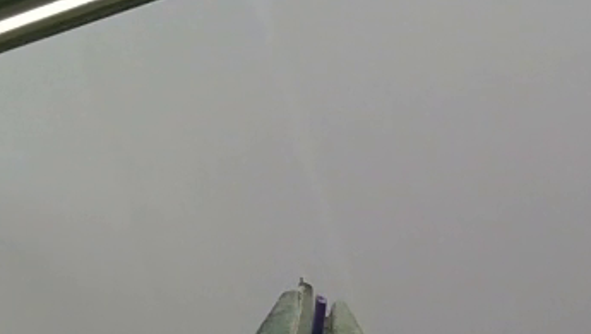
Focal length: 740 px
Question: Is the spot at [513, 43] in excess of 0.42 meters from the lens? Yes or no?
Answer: Yes

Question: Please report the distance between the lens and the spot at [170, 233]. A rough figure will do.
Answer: ~73 centimeters

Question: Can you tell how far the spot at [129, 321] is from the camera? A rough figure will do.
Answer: ~73 centimeters

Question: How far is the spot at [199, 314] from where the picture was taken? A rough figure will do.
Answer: ~72 centimeters

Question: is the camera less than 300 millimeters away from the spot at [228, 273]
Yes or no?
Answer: No

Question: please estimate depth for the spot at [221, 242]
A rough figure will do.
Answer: ~72 centimeters

